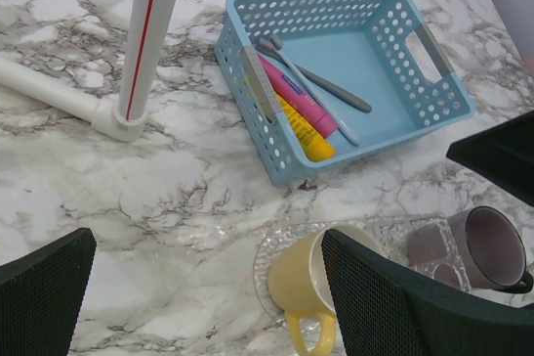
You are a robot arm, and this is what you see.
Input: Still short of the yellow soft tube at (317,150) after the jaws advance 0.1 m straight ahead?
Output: yes
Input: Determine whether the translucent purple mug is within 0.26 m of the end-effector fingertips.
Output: no
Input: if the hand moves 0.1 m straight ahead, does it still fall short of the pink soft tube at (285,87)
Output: yes
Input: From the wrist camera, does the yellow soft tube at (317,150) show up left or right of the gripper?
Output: right
